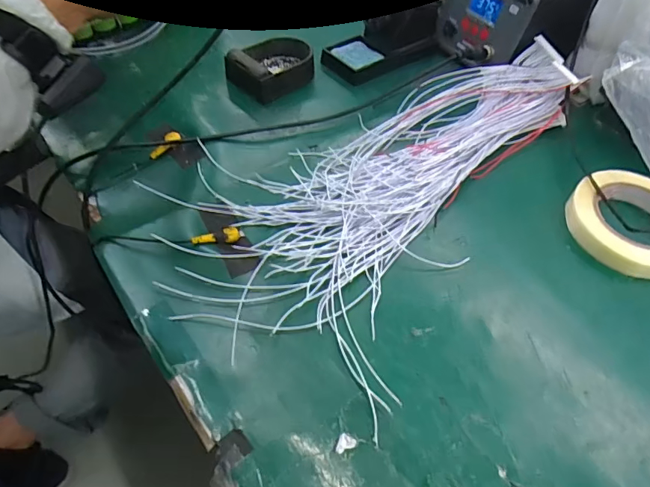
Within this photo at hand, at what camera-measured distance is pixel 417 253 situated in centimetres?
41.9

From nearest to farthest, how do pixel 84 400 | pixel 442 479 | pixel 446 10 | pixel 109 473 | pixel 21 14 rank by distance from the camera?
pixel 442 479
pixel 21 14
pixel 446 10
pixel 84 400
pixel 109 473

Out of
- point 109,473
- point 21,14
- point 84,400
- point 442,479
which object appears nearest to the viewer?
point 442,479

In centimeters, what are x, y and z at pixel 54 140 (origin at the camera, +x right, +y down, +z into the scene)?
(-29.2, -11.2, 50.5)

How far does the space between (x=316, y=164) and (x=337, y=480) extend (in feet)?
0.946

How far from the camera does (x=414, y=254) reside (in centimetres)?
41.8

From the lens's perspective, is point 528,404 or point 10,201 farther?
point 10,201

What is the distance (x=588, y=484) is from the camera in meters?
0.314

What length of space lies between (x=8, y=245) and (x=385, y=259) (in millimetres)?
573

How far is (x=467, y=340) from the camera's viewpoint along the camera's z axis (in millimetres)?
373

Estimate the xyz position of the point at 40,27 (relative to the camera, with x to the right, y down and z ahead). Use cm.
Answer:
(-25.4, -19.4, 41.9)

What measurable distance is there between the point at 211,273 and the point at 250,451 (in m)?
0.147

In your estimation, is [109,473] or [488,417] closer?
[488,417]

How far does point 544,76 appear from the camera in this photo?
54.3 centimetres

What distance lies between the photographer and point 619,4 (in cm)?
49.9

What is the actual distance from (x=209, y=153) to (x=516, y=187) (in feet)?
1.055

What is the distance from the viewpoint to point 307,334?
36.8 cm

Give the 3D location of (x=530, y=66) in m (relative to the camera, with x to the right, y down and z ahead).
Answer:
(0.241, -0.207, 0.548)

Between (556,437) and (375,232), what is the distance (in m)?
0.208

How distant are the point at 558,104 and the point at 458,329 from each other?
0.317m

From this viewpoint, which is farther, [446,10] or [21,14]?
[446,10]

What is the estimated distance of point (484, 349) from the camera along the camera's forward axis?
0.368 meters

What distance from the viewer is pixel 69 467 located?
3.005ft
